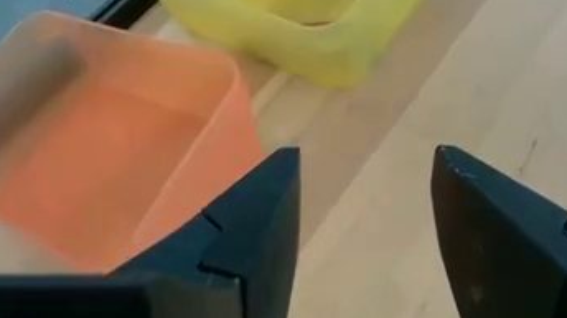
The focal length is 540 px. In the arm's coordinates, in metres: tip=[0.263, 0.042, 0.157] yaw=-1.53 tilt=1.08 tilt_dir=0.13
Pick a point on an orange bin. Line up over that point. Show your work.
Orange bin: pixel (91, 135)
Where the gripper would land: below the picture
Error right in the picture ≈ -0.207 m
Error up in the picture ≈ 0.167 m
Picture right, in the arm's axes = (cos(yaw), sin(yaw)) = (cos(-1.53), sin(-1.53)) = (0.041, -0.999)
Picture up, in the arm's axes = (-sin(yaw), cos(yaw)) = (0.999, 0.041)
Move = error right × picture right + error up × picture up = -0.207 × (0.041, -0.999) + 0.167 × (0.999, 0.041) = (0.158, 0.214) m
Goal = tip + move = (0.263, 0.042) + (0.158, 0.214) = (0.421, 0.256) m
Length of the move = √(0.158² + 0.214²) = 0.266 m
Already lined up (within 0.02 m)? 0.266 ≥ 0.02, so no
